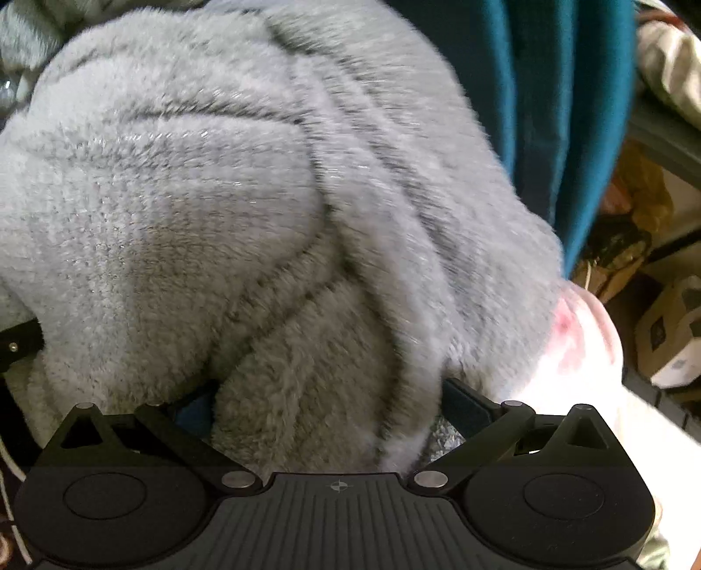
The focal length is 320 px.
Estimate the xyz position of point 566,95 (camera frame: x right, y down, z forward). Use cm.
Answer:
(15.0, -13.5, 13.9)

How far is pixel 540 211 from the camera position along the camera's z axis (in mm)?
232

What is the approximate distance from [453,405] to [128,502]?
10.3 centimetres

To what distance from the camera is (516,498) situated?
0.148ft

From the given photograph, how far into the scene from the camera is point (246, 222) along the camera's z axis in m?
0.092

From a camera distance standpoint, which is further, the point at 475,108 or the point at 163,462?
the point at 475,108

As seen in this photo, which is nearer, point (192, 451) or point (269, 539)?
point (269, 539)

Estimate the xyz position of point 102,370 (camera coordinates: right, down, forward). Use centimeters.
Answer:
(-7.9, 2.3, 9.0)

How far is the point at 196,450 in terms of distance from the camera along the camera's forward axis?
6.6 cm

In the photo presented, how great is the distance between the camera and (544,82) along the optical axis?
139 mm

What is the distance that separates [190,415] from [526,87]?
0.819 ft

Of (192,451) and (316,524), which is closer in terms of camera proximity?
(316,524)

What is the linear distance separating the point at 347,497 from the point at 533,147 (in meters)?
0.245

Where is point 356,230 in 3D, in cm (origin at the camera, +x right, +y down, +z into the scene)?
(0.7, -2.3, 9.9)

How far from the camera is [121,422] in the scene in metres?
0.074

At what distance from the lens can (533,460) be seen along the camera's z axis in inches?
2.16

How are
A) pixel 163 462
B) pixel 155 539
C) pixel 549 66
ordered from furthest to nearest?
pixel 549 66 → pixel 163 462 → pixel 155 539

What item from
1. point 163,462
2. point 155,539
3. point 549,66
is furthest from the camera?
point 549,66

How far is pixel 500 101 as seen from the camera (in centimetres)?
15.7

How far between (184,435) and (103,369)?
0.154 ft

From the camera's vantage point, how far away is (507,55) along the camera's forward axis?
13.2 cm

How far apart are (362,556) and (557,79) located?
243 mm

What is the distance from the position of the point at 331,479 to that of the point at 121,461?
45mm
